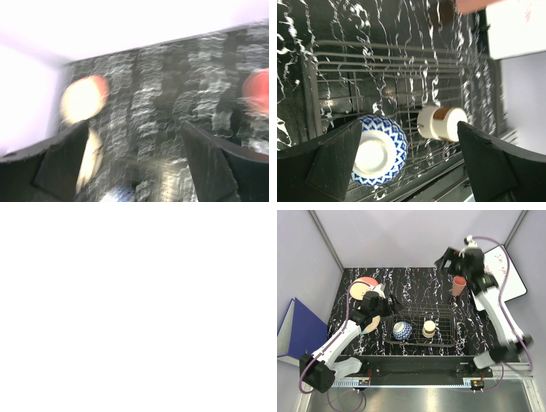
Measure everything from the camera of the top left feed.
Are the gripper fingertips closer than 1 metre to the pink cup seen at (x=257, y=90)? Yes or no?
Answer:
yes
